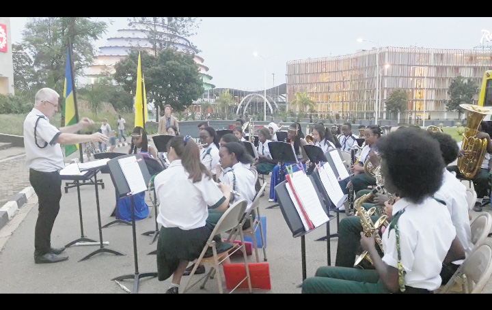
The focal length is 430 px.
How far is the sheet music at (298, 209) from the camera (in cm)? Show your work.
Edges: (285, 182), (308, 231)
True size ≈ 41.2 cm
Size in the image = √((308 - 285)² + (231 - 182)²) = 54 px
Depth = focal length · true size / size in the image = 430 · 41.2 / 54 = 328.1 cm
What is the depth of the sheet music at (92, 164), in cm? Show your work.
Edges: (77, 165), (110, 159)
True size ≈ 38.7 cm
Size in the image = √((110 - 77)² + (165 - 159)²) = 34 px
Depth = focal length · true size / size in the image = 430 · 38.7 / 34 = 489.4 cm
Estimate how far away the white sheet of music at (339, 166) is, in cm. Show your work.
Edges: (333, 149), (345, 179)
True size ≈ 40.2 cm
Size in the image = √((345 - 333)² + (179 - 149)²) = 32 px
Depth = focal length · true size / size in the image = 430 · 40.2 / 32 = 540.2 cm
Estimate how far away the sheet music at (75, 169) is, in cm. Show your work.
Edges: (60, 171), (87, 171)
True size ≈ 33.2 cm
Size in the image = 87 - 60 = 27 px
Depth = focal length · true size / size in the image = 430 · 33.2 / 27 = 528.7 cm
